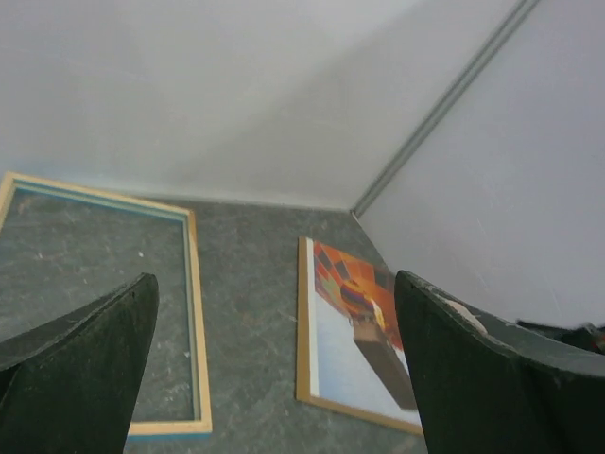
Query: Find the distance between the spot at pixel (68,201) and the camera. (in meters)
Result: roughly 0.705 m
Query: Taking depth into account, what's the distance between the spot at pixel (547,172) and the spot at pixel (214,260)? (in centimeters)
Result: roughly 68.8 cm
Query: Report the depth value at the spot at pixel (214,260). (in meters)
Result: roughly 0.789 m
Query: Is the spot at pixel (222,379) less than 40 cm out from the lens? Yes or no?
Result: no
